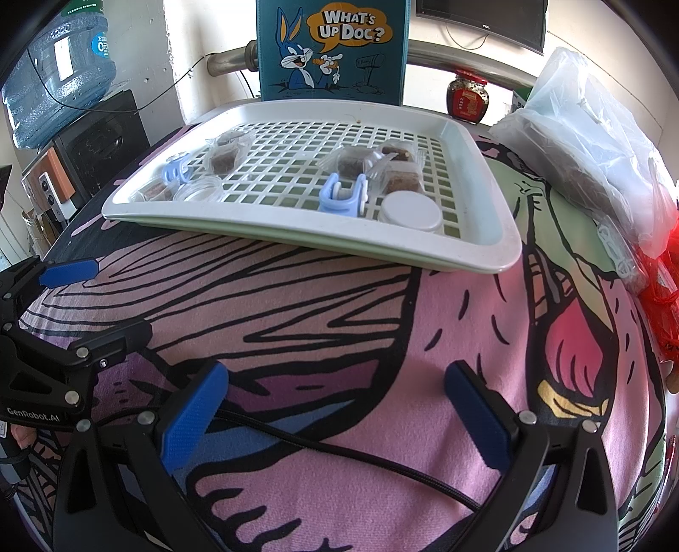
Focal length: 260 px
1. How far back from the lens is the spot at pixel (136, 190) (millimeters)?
179
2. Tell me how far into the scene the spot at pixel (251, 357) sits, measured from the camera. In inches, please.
4.6
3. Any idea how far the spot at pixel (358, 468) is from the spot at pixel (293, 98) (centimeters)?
50.5
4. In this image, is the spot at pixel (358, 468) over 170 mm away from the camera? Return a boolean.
false
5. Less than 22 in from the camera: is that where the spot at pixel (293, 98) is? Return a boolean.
true
